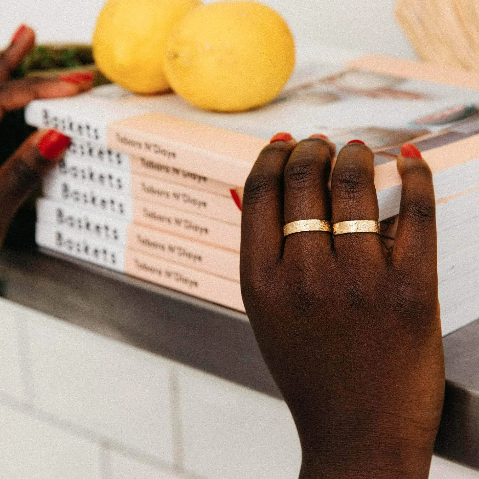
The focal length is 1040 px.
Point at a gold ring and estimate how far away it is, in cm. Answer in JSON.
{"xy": [306, 226], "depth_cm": 43.0}
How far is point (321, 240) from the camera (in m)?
0.43
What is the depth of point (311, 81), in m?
0.60
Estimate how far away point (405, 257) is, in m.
0.42
